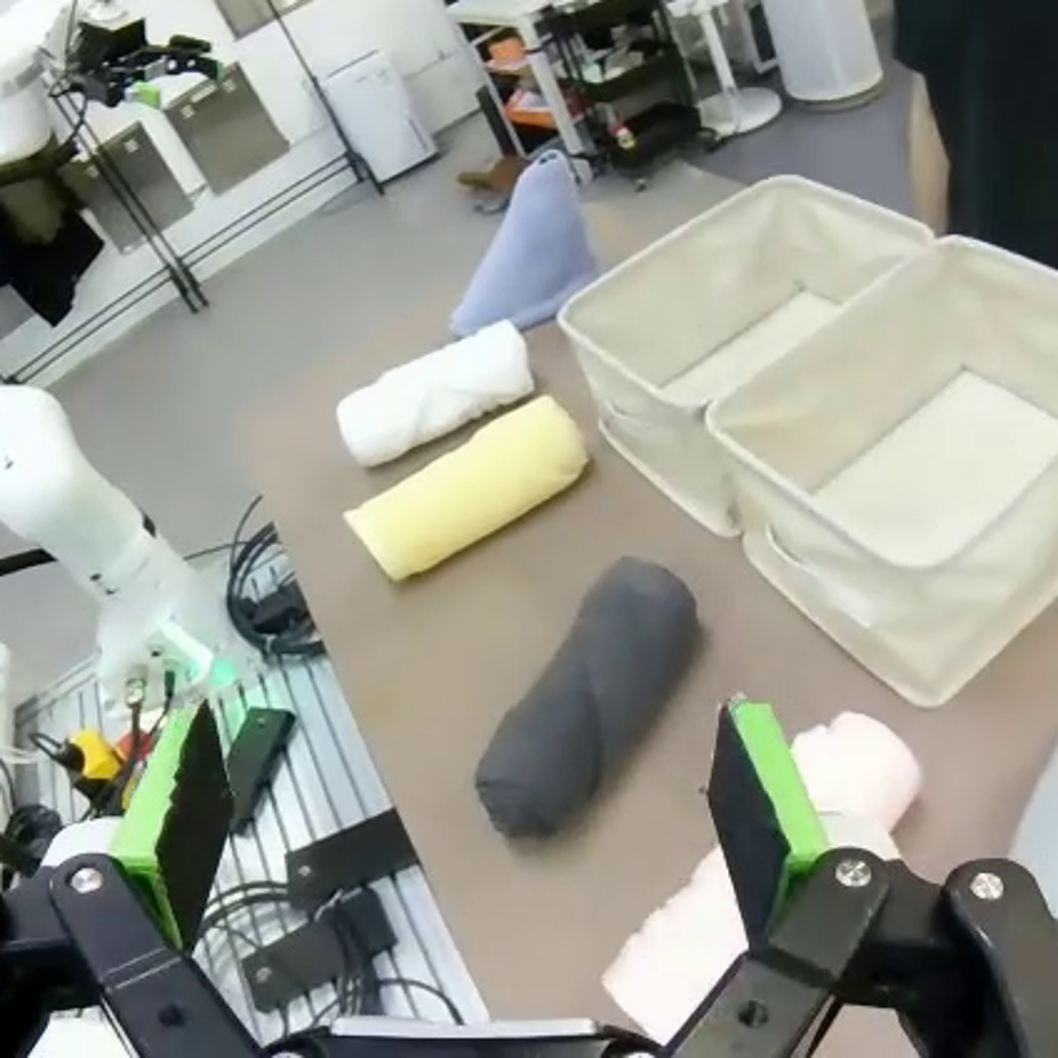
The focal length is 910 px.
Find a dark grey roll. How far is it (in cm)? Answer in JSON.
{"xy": [625, 657], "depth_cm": 58.8}
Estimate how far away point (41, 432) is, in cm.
88.7
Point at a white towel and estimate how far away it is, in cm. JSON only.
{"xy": [462, 383], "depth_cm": 93.1}
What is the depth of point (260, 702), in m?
1.017
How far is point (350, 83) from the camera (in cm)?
390.6
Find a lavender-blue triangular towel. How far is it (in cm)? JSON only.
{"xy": [540, 260], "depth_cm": 100.4}
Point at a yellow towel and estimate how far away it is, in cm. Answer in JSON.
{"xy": [525, 457], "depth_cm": 79.4}
